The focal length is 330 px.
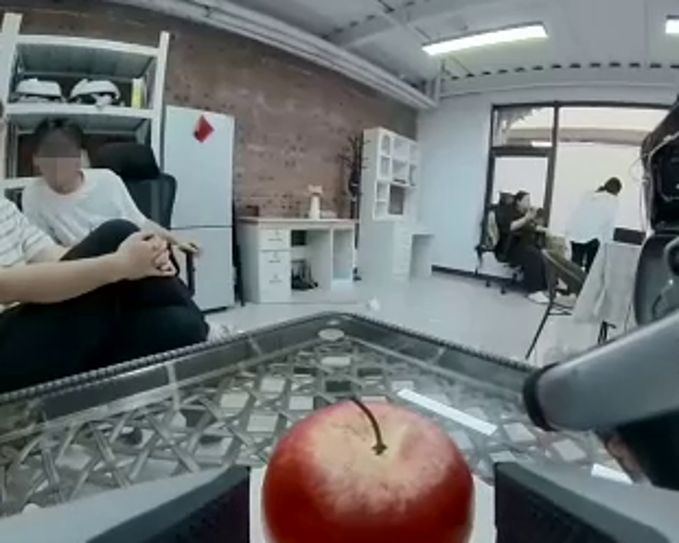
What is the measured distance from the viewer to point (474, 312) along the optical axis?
10.055 ft

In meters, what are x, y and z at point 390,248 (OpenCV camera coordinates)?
(0.648, -0.299, 4.163)

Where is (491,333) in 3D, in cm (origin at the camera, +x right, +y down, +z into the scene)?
(124.0, 49.9, 248.4)

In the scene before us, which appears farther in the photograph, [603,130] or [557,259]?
[603,130]

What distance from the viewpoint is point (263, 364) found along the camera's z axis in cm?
33.3

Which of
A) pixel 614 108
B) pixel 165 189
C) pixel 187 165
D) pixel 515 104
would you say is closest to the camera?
pixel 165 189

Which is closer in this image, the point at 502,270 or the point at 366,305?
the point at 366,305

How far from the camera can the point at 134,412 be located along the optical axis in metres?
0.233

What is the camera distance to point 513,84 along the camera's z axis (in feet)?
12.494

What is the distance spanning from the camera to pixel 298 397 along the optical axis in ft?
0.902

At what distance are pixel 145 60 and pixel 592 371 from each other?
9.117 ft

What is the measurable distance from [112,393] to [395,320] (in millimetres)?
2562

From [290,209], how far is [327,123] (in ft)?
3.783

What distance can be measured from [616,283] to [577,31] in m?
2.998

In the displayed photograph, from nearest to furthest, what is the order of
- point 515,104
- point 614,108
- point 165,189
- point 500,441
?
point 500,441
point 165,189
point 614,108
point 515,104

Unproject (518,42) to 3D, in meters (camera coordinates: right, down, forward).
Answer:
(1.929, -2.669, 3.087)

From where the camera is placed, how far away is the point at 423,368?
1.096 feet

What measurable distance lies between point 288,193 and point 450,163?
8.623 ft

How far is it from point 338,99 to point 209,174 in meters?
2.275

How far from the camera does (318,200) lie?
3.612 m

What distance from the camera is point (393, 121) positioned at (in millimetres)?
4681

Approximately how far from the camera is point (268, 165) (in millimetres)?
3371

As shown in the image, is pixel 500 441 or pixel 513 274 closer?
pixel 500 441
